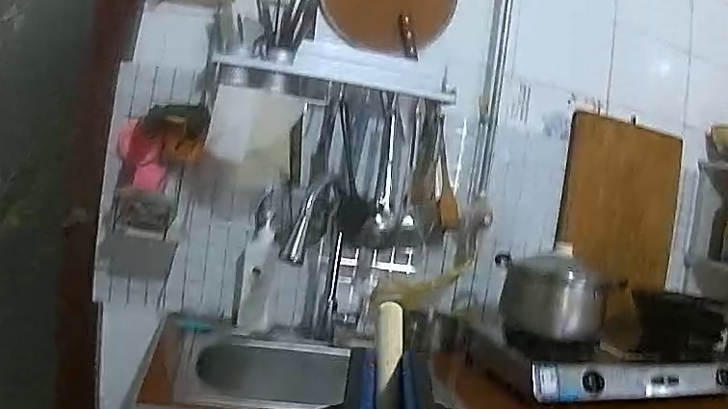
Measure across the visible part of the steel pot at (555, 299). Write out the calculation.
Physical span ≈ 24.0 cm
Edges: (500, 297), (608, 289)
Apparent span = √((608 - 500)² + (297 - 289)²) = 108 px
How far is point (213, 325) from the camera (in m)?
1.332
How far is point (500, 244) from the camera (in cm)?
159.3
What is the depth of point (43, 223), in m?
1.312
